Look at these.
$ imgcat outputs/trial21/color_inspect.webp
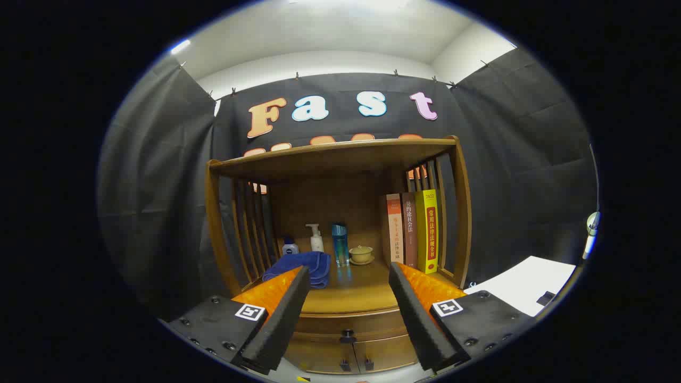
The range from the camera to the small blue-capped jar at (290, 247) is 23.8 in.
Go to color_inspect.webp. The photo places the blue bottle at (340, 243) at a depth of 23.6 in.
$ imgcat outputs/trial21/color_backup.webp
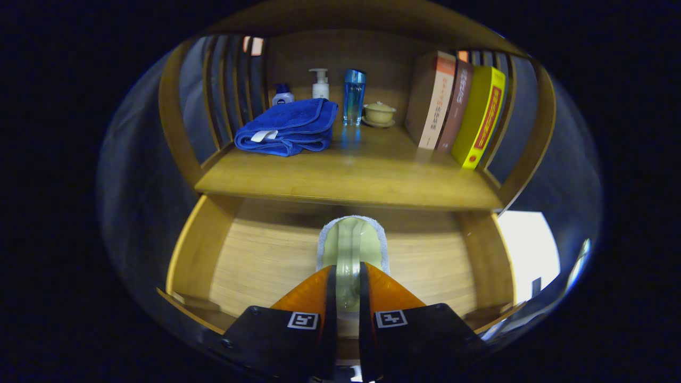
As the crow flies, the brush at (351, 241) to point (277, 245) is 7.7 in.
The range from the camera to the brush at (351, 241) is 6.1 in.
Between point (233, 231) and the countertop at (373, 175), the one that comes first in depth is the countertop at (373, 175).
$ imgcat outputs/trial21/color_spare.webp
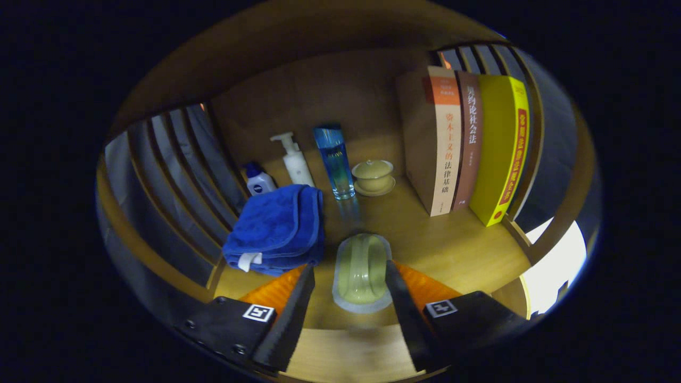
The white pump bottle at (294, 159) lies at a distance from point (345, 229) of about 7.7 in.
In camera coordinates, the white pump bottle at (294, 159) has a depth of 13.6 in.
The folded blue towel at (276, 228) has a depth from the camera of 9.4 in.
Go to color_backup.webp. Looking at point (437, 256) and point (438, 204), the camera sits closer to point (438, 204).
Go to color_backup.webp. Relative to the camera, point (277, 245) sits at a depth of 11.5 in.
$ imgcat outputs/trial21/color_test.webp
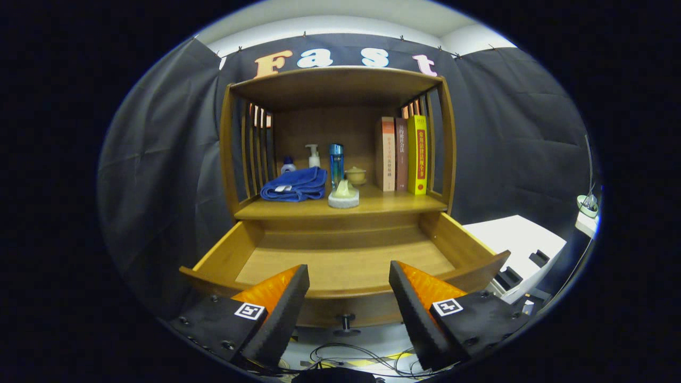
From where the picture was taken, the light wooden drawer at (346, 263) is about 14.9 in away.
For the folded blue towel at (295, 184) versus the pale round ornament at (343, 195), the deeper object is the folded blue towel.
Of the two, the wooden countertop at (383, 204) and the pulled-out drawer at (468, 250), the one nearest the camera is the pulled-out drawer.
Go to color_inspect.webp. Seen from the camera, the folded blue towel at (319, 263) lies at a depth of 18.3 in.
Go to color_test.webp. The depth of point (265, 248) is 17.2 in.
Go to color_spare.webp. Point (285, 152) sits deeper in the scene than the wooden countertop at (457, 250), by 6.1 in.
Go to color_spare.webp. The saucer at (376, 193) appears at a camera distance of 14.0 in.
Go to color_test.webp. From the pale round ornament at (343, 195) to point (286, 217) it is 5.8 in.
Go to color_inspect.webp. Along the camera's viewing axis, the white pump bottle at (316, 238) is 24.4 in out.
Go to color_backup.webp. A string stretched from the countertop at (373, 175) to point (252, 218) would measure 10.4 in.
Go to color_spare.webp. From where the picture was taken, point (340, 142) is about 12.2 in away.
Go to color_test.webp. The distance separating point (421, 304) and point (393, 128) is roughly 21.9 in.
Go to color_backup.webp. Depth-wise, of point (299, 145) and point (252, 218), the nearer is point (299, 145).
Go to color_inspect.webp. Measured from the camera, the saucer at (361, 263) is 22.6 in away.
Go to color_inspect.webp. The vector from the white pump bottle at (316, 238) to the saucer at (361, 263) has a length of 7.8 in.
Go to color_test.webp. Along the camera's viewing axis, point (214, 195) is 33.0 in out.
